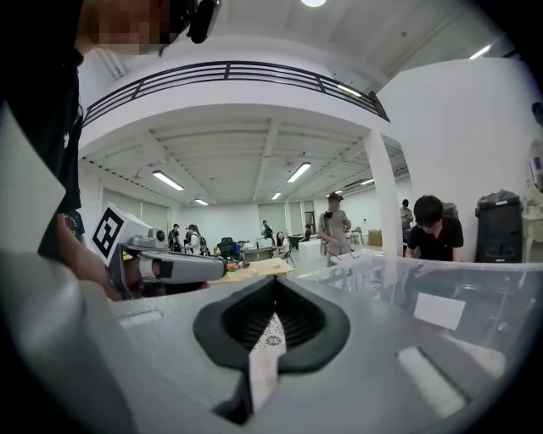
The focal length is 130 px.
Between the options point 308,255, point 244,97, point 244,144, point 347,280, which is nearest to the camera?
point 347,280

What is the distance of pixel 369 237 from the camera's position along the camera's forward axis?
452.2 centimetres

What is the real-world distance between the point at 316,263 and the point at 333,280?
384.5 cm

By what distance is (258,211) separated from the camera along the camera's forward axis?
17.226ft

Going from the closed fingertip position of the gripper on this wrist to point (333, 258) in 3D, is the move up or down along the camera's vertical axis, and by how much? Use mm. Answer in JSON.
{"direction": "down", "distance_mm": 634}

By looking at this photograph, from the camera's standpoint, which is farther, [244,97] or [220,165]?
[220,165]

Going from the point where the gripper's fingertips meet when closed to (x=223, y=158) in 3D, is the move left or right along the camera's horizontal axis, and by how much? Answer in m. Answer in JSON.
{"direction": "left", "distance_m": 1.098}

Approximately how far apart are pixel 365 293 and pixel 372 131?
2.304 m

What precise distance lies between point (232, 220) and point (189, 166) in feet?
9.326

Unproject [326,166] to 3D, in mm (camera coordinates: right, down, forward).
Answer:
(1450, -1338, 3385)

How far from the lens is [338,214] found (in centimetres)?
197.6

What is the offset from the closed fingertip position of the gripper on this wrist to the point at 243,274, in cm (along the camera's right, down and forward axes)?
(-42.3, 78.6, 154.2)

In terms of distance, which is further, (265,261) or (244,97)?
(265,261)

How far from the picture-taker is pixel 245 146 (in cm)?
222.7

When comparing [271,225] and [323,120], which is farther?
[271,225]

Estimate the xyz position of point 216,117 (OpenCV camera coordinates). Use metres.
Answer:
(-0.691, -1.142, 1.234)

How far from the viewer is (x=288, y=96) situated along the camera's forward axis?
48.29 inches

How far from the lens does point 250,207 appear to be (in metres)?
5.236

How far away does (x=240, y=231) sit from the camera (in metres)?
5.028

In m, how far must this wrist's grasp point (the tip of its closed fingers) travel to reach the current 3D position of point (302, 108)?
1.760

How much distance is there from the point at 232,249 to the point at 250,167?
7.041ft

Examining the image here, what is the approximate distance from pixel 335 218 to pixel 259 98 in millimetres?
1968

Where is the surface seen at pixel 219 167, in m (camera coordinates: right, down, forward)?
(-1.341, -1.113, 2.846)

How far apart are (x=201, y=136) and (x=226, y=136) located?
0.425 metres

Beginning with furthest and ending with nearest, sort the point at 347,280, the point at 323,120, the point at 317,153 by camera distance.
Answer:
the point at 317,153
the point at 323,120
the point at 347,280

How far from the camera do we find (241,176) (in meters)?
3.518

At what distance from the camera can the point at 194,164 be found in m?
2.523
